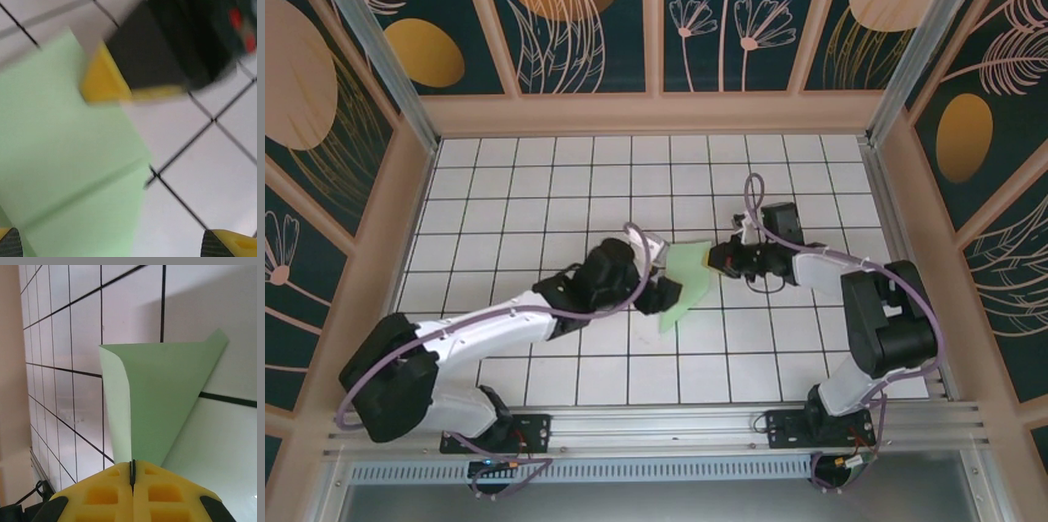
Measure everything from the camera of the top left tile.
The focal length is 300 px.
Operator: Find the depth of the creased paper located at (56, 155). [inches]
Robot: 7.6 in
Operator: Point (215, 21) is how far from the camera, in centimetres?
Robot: 15.0 cm
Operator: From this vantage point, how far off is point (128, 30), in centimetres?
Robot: 17.7 cm
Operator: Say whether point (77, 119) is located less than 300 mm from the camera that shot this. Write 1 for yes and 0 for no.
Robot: 1
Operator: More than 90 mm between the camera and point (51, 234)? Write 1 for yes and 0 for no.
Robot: 1
